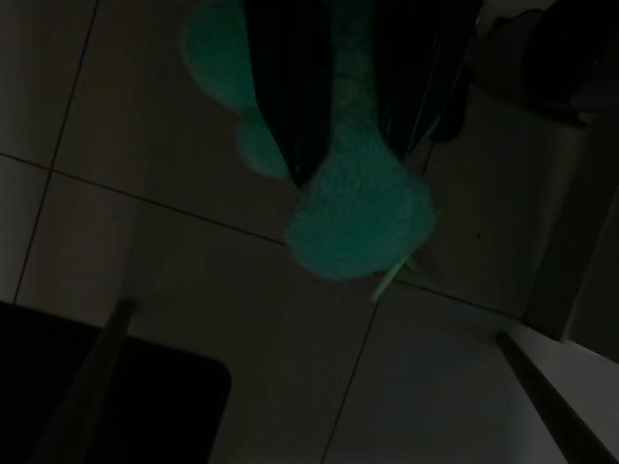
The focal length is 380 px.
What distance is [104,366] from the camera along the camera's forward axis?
48.5cm

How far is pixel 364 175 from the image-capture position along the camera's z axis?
0.079 metres

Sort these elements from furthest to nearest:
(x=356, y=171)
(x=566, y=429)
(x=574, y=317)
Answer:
1. (x=574, y=317)
2. (x=566, y=429)
3. (x=356, y=171)

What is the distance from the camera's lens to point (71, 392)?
0.430m

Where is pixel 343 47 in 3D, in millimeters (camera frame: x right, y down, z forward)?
(6, -36, 72)

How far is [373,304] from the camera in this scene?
2.376 feet

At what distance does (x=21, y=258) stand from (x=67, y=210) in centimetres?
12.2

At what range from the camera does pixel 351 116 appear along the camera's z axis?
0.250ft

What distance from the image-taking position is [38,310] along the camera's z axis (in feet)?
2.285

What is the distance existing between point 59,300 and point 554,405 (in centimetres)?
81.2

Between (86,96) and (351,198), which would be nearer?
(351,198)

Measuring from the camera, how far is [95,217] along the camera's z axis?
681mm

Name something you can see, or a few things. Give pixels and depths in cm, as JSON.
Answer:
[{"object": "fluffy teal keychain", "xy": [358, 207], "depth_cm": 8.1}]

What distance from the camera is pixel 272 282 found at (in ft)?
2.338

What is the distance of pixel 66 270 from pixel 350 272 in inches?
29.70

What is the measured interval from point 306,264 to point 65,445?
1.326 ft

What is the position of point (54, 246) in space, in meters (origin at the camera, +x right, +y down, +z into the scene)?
(-0.458, 0.017, 0.683)
